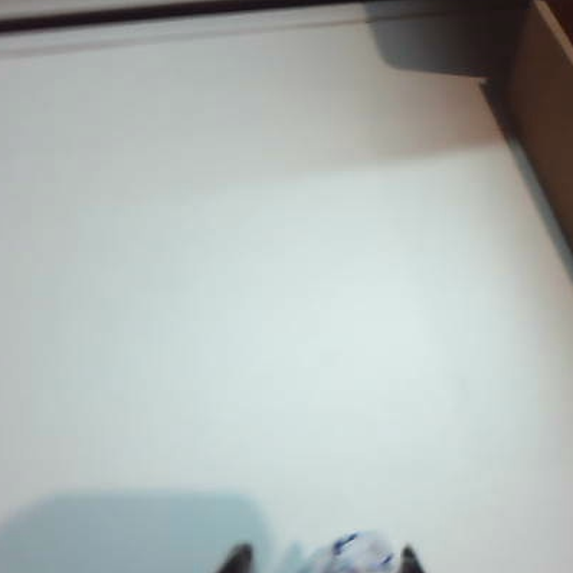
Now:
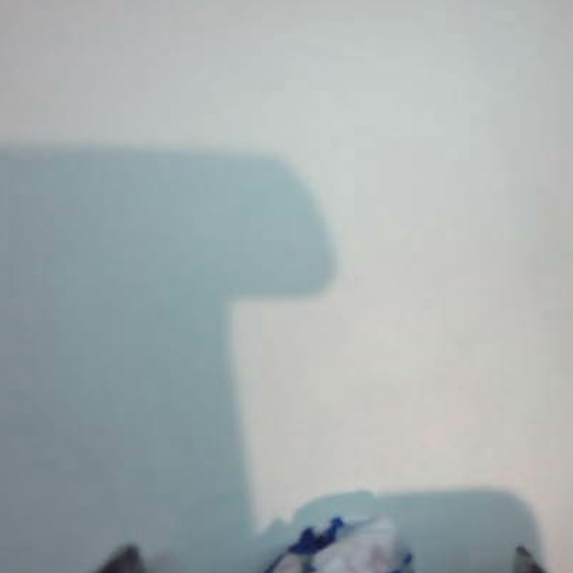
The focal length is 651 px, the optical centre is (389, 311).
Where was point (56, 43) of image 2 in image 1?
[223, 313]
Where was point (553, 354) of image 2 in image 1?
[472, 454]
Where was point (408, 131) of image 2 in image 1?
[390, 346]
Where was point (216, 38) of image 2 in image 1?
[297, 307]
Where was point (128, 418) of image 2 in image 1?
[248, 487]
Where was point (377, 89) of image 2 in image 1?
[375, 327]
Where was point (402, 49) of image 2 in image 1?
[387, 309]
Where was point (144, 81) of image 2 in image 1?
[263, 327]
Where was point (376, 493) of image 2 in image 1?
[377, 528]
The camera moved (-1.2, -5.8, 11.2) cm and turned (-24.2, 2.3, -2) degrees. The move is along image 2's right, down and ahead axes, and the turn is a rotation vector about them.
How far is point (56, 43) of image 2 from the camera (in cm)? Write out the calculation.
Match in image 1: (223, 313)
Lens distortion: small
Without the rotation = (223, 313) rotated by (24.2, -2.3, 2) degrees = (182, 12)
Disparity in x = 182 - 56 = 126 px
Pixels from centre = 182 - 389 = -207 px
Depth = (focal length * move right - pixels from centre * move ahead) / disparity = (651 * (-1.2) - (-207) * 11.2) / 126 = (-781.2 - (-2318.4)) / 126 = 1537.2 / 126 = 12.2 cm
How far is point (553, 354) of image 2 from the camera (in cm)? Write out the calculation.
Match in image 1: (472, 454)
Lens distortion: small
Without the rotation = (472, 454) rotated by (24.2, -2.3, 2) degrees = (445, 177)
Disparity in y = 177 - 354 = -177 px
Pixels from centre = 177 - 311 = -134 px
Depth = (focal length * move down - pixels from centre * move ahead) / disparity = (651 * (-5.8) - (-134) * 11.2) / (-177) = (-3775.8 - (-1500.8)) / (-177) = -2275 / (-177) = 12.9 cm
